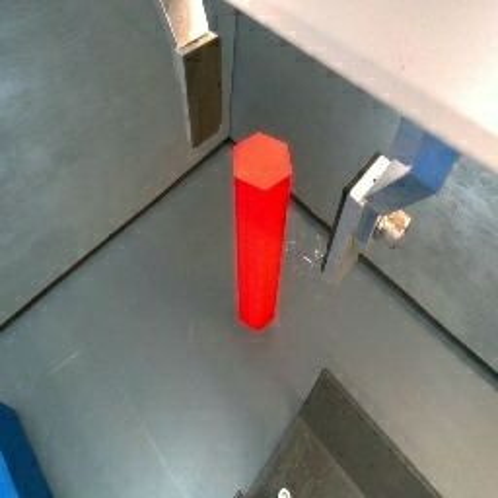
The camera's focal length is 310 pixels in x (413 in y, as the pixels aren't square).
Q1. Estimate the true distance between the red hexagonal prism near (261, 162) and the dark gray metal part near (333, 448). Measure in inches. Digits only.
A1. 7.1

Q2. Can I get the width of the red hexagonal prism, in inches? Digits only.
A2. 1.3

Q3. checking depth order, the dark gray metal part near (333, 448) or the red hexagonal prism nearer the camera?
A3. red hexagonal prism

